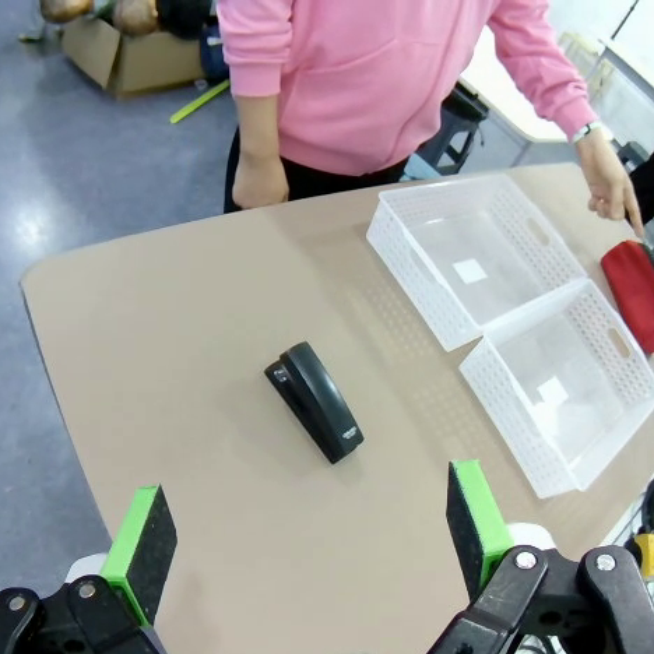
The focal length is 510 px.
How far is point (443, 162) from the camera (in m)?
2.292
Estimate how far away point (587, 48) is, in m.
3.050
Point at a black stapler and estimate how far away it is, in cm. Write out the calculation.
Pixel: (301, 378)
Edge pixels: (283, 353), (351, 449)
Span in pixels = √((351 − 283)² + (449 − 353)²) = 118 px
Physical span ≈ 11.1 cm
Depth = focal length × physical span ÷ span in pixels = 510 × 11.1 ÷ 118 = 48.0 cm
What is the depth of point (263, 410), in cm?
50.0
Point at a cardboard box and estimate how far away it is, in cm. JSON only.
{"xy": [123, 63], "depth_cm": 189.4}
